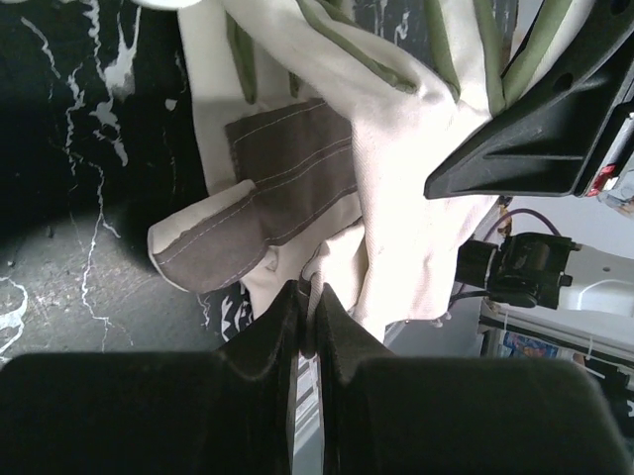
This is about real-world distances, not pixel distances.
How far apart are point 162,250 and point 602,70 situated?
21.2 cm

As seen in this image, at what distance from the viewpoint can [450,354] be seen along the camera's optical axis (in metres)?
0.69

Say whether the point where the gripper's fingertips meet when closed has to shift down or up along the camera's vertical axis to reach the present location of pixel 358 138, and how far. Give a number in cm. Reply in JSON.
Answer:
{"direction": "up", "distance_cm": 5.9}

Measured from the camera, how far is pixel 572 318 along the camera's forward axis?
0.73 m

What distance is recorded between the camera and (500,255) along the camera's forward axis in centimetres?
49.0

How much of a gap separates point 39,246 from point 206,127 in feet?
0.30

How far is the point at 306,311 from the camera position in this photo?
0.12 metres

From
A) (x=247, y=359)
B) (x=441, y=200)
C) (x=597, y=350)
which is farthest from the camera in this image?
(x=597, y=350)

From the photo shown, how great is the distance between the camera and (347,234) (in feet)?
0.54

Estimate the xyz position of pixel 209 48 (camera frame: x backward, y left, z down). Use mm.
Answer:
(-178, 46, -89)

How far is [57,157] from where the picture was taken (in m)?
0.15

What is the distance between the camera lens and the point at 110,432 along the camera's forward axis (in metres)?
0.03

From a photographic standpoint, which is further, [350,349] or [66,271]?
[66,271]

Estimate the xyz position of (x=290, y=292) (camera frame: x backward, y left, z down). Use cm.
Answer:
(-12.8, 0.6, 1.7)

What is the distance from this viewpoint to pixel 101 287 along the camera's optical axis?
0.17 metres

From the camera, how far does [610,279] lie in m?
0.41

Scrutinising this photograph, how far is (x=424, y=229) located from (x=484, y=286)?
0.31 metres

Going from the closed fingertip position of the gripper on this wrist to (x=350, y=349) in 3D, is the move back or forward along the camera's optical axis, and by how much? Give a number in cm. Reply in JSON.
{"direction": "back", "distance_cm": 6.7}

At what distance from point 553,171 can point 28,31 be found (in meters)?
0.25

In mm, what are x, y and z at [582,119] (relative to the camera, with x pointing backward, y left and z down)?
(-188, -134, -60)

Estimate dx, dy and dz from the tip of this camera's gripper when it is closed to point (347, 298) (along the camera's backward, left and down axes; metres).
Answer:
(-0.031, -0.018, 0.008)

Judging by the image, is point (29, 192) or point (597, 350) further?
point (597, 350)

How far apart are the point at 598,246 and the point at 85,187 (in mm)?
815

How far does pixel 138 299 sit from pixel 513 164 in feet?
0.68

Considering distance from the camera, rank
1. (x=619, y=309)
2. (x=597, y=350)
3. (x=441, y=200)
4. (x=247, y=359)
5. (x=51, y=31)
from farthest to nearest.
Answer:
(x=597, y=350) > (x=619, y=309) > (x=441, y=200) > (x=51, y=31) > (x=247, y=359)

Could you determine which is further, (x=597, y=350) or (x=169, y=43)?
(x=597, y=350)

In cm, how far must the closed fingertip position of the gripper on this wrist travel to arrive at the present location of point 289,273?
10.6
